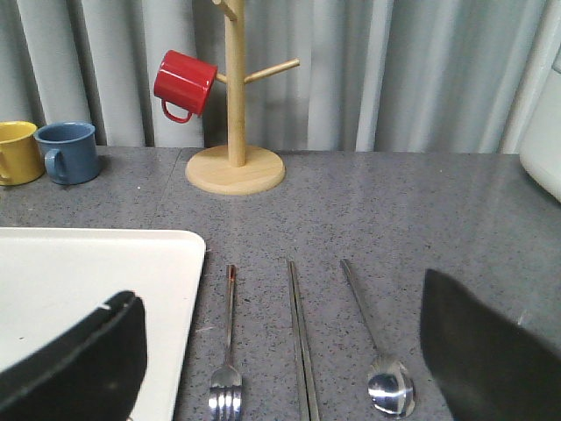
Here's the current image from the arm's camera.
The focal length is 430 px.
What's the depth of the spot at pixel x=30, y=260 in this frame?

45.8 centimeters

How far away from the viewer does the spot at pixel x=254, y=274 sit?

45.5 centimeters

Let me know how far beyond the spot at pixel x=250, y=329 the spot at pixel x=378, y=18 sits along the viewing direction.

23.7 centimeters

Say which is more distant from the camera: the spot at pixel x=381, y=333 or the spot at pixel x=174, y=198.

the spot at pixel x=174, y=198

If I'm looking through this camera, how far away is the spot at pixel x=400, y=217?

56.3 centimeters

The spot at pixel x=381, y=333 is how far from the spot at pixel x=254, y=274?

14.0 centimeters

From the spot at pixel x=250, y=329, how far is the spot at pixel x=400, y=217?

26.9 centimeters

